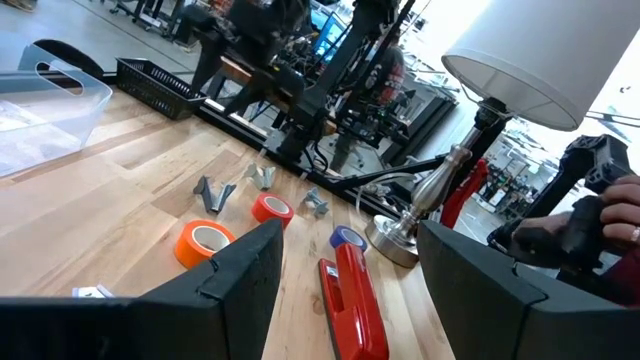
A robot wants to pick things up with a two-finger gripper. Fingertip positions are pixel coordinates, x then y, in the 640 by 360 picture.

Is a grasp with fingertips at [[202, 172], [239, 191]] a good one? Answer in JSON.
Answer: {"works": false, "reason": "off_balance"}

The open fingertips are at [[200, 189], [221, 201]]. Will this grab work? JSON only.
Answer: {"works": false, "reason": "too_narrow"}

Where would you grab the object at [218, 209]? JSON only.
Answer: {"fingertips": [[191, 181], [232, 202]]}

